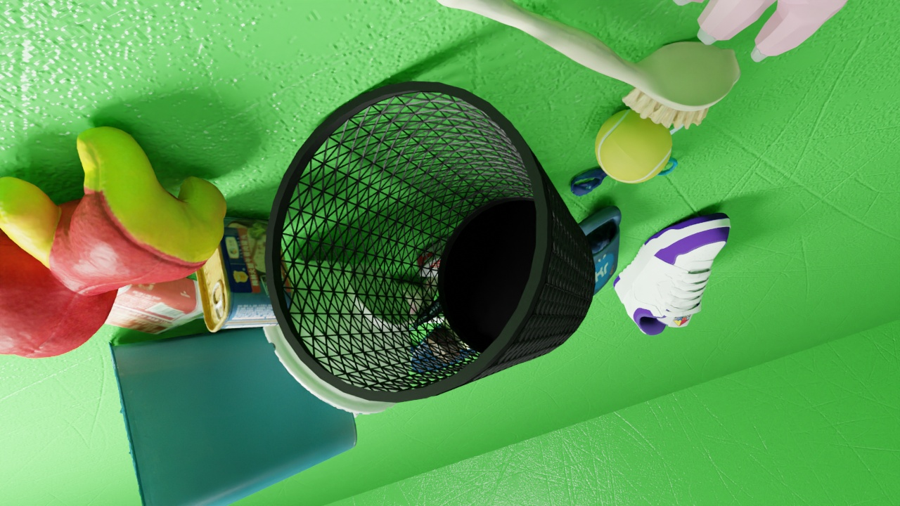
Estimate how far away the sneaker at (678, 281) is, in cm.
90.8
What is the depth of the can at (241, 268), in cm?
54.6
